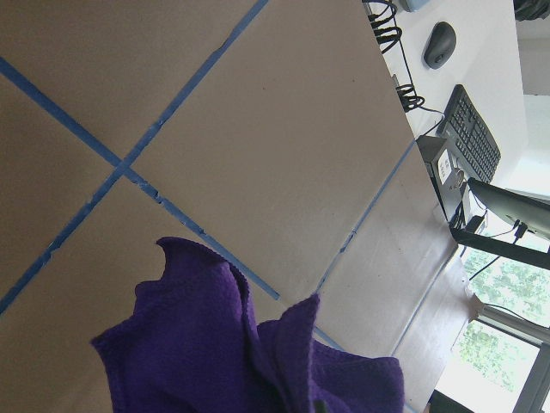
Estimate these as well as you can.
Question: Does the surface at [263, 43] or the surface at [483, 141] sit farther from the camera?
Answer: The surface at [483, 141].

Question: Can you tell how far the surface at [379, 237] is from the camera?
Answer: 0.775 m.

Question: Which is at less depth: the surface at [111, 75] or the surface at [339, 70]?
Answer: The surface at [111, 75].

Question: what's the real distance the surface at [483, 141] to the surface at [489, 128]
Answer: 0.081 m.

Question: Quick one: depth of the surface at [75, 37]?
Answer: 0.345 m.

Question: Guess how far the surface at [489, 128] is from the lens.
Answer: 1.250 m.

